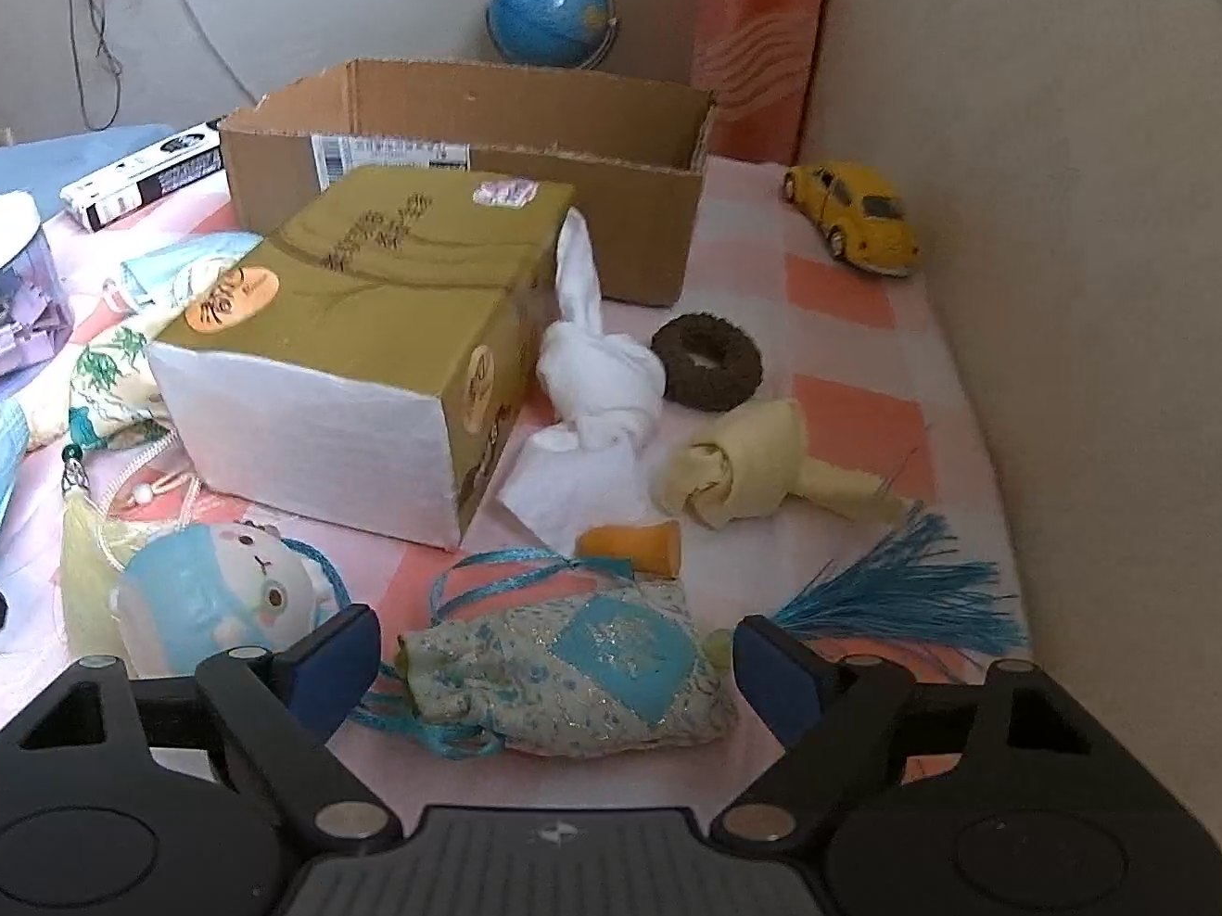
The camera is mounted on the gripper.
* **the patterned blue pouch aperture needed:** 71 millimetres.
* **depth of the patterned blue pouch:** 144 millimetres.
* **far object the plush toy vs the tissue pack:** The tissue pack.
